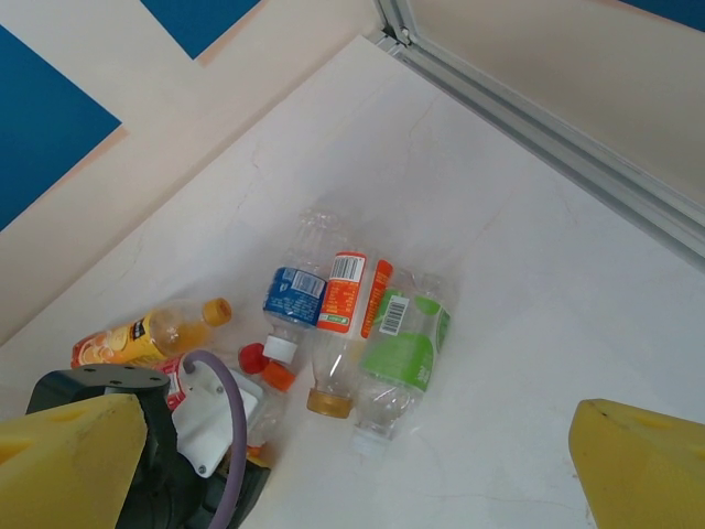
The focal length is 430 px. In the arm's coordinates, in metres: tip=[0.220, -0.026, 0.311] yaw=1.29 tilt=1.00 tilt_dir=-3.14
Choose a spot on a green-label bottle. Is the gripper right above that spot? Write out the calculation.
Green-label bottle: pixel (410, 345)
Going straight down, the gripper lands at: (504, 468)
Offset right in the picture ≈ -0.056 m
Offset up in the picture ≈ 0.091 m
Picture right, in the arm's axes = (cos(yaw), sin(yaw)) = (cos(1.29), sin(1.29)) = (0.277, 0.961)
Picture up, in the arm's axes = (-sin(yaw), cos(yaw)) = (-0.961, 0.277)
Move = offset right · picture right + offset up · picture up = -0.056 · (0.277, 0.961) + 0.091 · (-0.961, 0.277) = (-0.103, -0.029) m
Target = tip + move = (0.220, -0.026) + (-0.103, -0.029) = (0.117, -0.055) m
Length of the move = √((-0.103)² + (-0.029)²) = 0.107 m
Lined up (within 0.02 m)? 0.107 ≥ 0.02, so no
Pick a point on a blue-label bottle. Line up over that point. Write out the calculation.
Blue-label bottle: pixel (295, 295)
Going straight down, the gripper lands at: (504, 468)
Offset right in the picture ≈ -0.166 m
Offset up in the picture ≈ 0.151 m
Picture right, in the arm's axes = (cos(yaw), sin(yaw)) = (cos(1.29), sin(1.29)) = (0.277, 0.961)
Picture up, in the arm's axes = (-sin(yaw), cos(yaw)) = (-0.961, 0.277)
Move = offset right · picture right + offset up · picture up = -0.166 · (0.277, 0.961) + 0.151 · (-0.961, 0.277) = (-0.191, -0.118) m
Target = tip + move = (0.220, -0.026) + (-0.191, -0.118) = (0.029, -0.144) m
Length of the move = √((-0.191)² + (-0.118)²) = 0.225 m
Lined up to begin with (within 0.02 m)? 0.225 ≥ 0.02, so no
